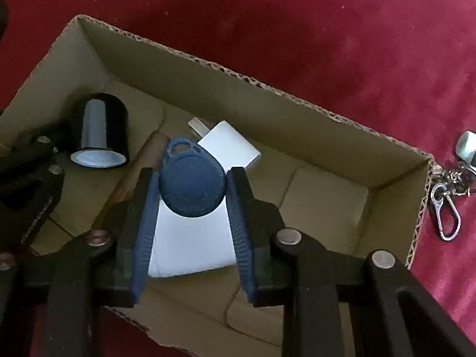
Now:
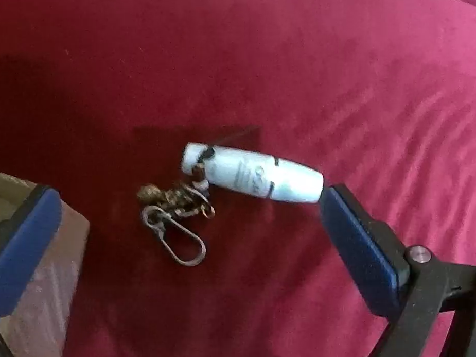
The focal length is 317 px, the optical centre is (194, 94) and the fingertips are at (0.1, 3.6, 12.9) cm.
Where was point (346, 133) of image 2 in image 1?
out of view
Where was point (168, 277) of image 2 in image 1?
[430, 250]
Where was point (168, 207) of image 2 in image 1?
[448, 186]
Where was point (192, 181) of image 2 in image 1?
[459, 164]
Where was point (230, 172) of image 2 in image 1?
out of view
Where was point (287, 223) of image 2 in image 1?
out of view
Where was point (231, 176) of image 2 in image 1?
out of view
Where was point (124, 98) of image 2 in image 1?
[403, 70]
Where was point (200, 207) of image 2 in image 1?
[467, 190]
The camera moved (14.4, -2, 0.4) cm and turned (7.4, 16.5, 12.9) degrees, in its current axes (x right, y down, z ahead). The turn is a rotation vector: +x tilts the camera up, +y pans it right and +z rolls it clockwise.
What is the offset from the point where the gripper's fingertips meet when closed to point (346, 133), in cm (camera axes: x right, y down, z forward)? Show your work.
Match in image 1: out of view, so can't triangulate
Depth ≈ 22.0 cm
Right of the camera ≈ 11.5 cm
Down from the camera ≈ 3.0 cm
Offset = (right, down, depth) − fingertips = (11.5, 3.0, 22.0) − (0.1, 3.6, 12.9) = (11.4, -0.6, 9.1) cm
If I closed now, would that point be between the fingertips? no
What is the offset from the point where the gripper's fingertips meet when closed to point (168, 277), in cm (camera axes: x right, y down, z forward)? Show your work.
Match in image 1: (430, 250)
Lens distortion: too large to triangulate
Depth ≈ 16.9 cm
Right of the camera ≈ -1.6 cm
Down from the camera ≈ 11.1 cm
Offset = (right, down, depth) − fingertips = (-1.6, 11.1, 16.9) − (0.1, 3.6, 12.9) = (-1.7, 7.5, 4.0) cm
If I closed now, would that point be between the fingertips? no
